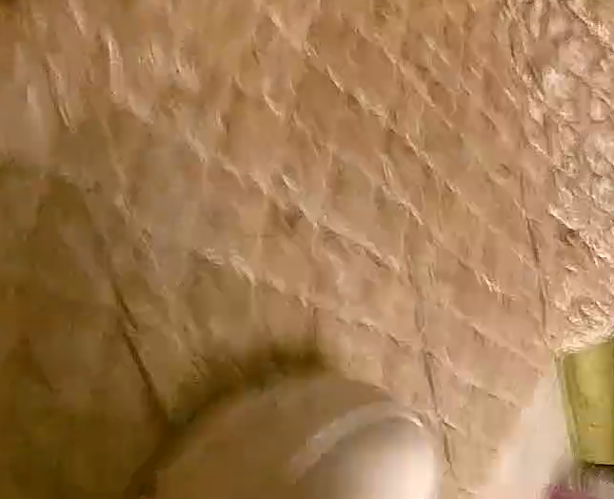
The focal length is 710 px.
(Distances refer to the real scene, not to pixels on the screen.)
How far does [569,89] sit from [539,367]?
282 mm

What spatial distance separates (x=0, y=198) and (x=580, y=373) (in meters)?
1.946

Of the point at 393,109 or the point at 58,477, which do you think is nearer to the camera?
the point at 58,477

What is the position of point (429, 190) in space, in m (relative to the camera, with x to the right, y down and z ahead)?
(0.084, -0.041, 0.485)

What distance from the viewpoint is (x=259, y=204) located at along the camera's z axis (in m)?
0.348

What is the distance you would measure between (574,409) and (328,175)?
187.6cm

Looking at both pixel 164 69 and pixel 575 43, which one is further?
pixel 575 43

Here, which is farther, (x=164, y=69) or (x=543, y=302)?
(x=543, y=302)

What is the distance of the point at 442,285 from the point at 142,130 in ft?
0.919

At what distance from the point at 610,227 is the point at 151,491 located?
1.961ft

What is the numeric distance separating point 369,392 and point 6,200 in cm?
18.7

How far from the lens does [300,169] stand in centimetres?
37.6

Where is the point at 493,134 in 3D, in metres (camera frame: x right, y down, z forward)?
(0.155, -0.101, 0.582)

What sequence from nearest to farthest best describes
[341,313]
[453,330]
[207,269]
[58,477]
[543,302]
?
[58,477] < [207,269] < [341,313] < [453,330] < [543,302]

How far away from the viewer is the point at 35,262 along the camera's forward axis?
0.824 ft

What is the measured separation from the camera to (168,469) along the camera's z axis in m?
0.274

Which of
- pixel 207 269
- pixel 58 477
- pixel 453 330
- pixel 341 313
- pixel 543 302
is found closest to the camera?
pixel 58 477

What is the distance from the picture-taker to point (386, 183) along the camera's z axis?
0.441 metres

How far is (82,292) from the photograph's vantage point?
0.875ft

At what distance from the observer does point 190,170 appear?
0.313m

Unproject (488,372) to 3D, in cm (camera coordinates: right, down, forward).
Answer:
(15.2, 10.2, 57.3)

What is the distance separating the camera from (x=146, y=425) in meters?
0.289

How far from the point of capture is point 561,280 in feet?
2.364
